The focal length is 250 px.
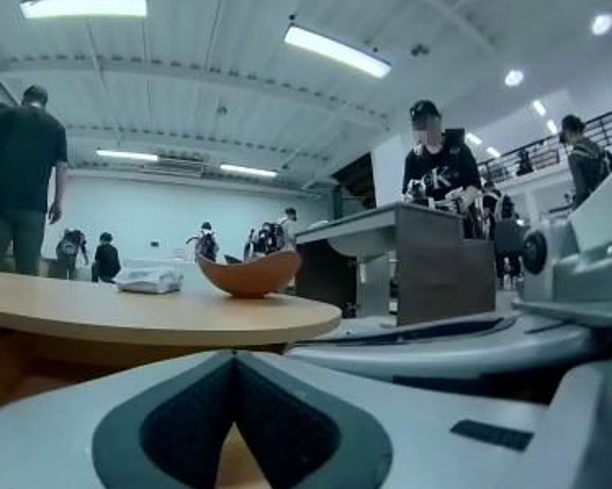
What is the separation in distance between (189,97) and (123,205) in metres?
2.557

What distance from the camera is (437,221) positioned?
999 millimetres

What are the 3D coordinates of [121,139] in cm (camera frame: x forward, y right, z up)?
(310.5, -295.3, 178.5)

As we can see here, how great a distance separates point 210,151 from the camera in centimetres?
392.5

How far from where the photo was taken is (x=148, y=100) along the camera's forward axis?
265.4 cm

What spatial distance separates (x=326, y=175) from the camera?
16.662ft

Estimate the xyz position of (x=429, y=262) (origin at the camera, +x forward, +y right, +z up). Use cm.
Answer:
(95.3, 47.2, -6.9)

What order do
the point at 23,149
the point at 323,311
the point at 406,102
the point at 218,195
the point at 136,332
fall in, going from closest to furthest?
the point at 136,332
the point at 323,311
the point at 23,149
the point at 406,102
the point at 218,195

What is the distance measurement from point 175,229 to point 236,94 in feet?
9.137

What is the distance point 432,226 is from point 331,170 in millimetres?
4210

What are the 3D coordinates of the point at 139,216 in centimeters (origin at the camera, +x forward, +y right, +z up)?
(396.6, -313.4, 53.0)

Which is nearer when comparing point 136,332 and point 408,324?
point 136,332

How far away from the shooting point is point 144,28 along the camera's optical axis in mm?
1593

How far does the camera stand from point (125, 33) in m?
1.552

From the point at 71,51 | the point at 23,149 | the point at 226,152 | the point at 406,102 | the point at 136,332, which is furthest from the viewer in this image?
the point at 226,152

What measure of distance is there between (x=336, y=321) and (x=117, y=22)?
10.095 feet

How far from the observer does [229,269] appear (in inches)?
16.92

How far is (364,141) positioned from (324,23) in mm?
2266

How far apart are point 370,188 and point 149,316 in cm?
536.7

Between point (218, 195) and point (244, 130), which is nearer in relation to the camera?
point (244, 130)

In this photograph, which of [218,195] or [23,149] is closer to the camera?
[23,149]

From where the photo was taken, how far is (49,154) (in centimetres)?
88.2

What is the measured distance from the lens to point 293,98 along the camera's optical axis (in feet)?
9.535
